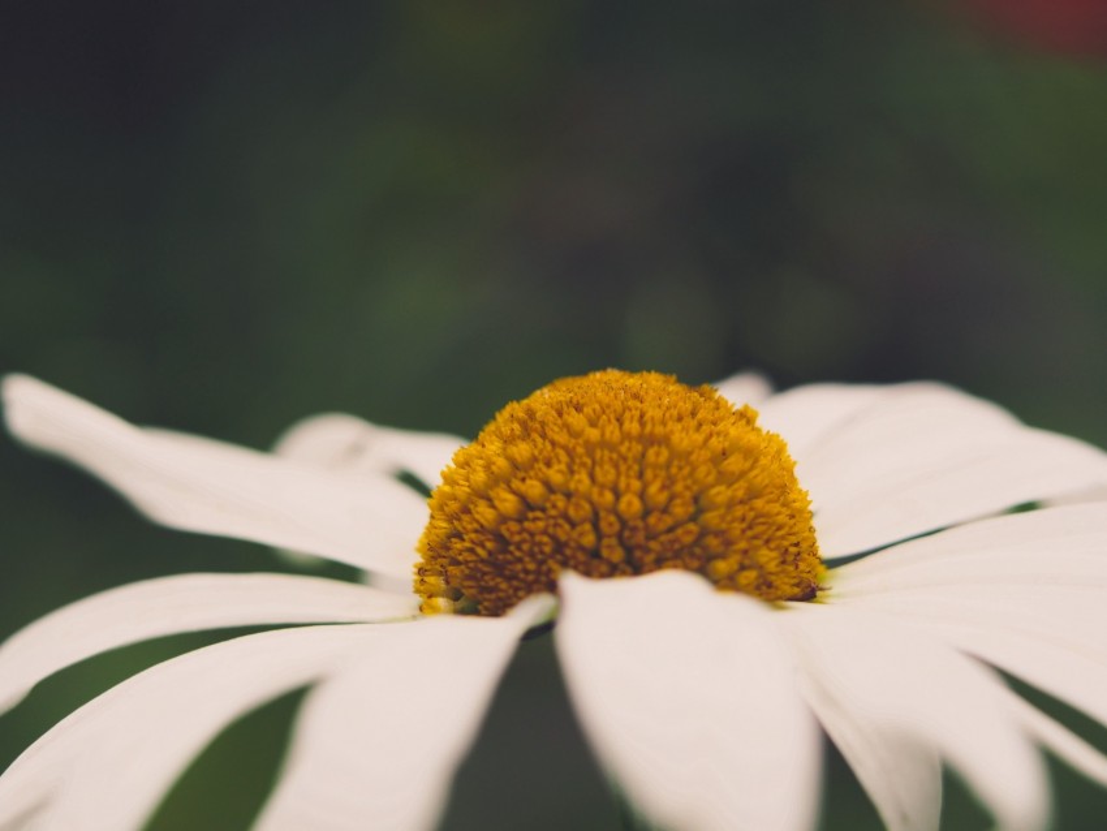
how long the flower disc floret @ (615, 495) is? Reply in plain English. 17 millimeters.
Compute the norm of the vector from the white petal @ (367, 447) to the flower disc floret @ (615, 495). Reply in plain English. Looks like 34 millimeters.
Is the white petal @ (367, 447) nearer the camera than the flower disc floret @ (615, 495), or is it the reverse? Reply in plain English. The flower disc floret sits closer.
